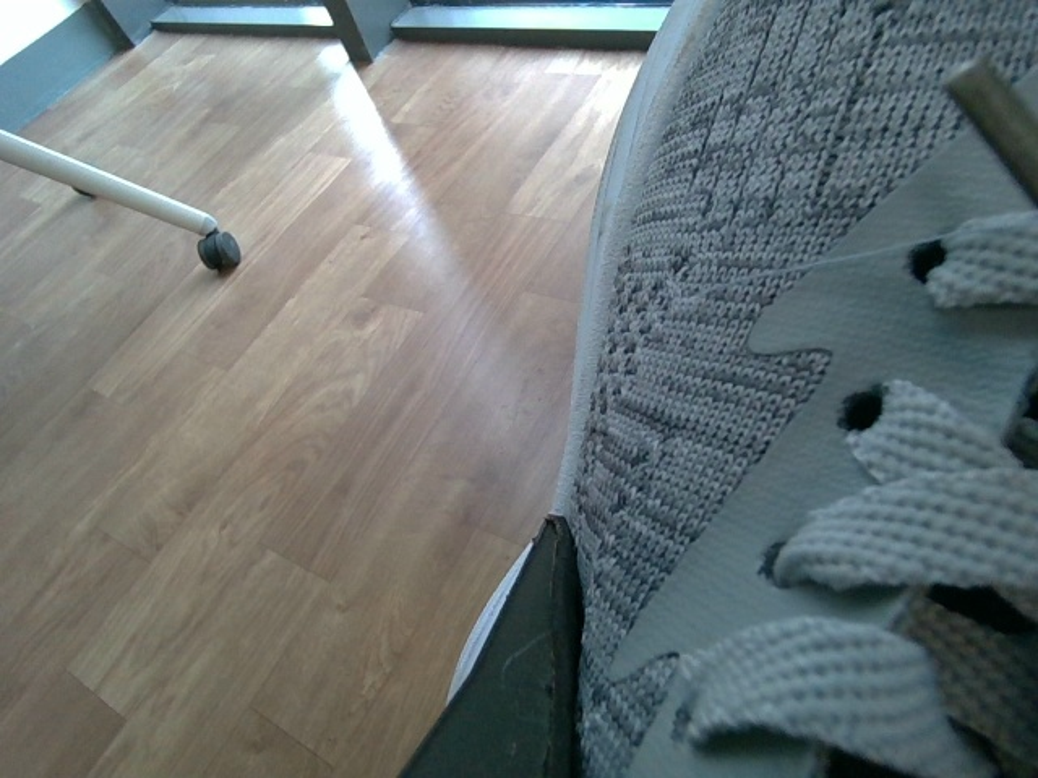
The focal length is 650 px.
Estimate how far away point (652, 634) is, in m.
0.07
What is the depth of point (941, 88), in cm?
6.2
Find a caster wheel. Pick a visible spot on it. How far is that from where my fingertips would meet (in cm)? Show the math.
Where the fingertips would meet: pixel (575, 533), depth ≈ 10.2 cm
Caster wheel: pixel (218, 250), depth ≈ 97.6 cm
Forward = object depth - fingertip depth = 97.6 - 10.2 = 87.4 cm
Right of the fingertips ≈ -46.5 cm
Down from the fingertips ≈ -24.4 cm
Straight-line distance = sqrt(forward^2 + right^2 + down^2) = sqrt(87.4^2 + (-46.5)^2 + (-24.4)^2) = 102.0 cm
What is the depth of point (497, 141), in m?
0.99
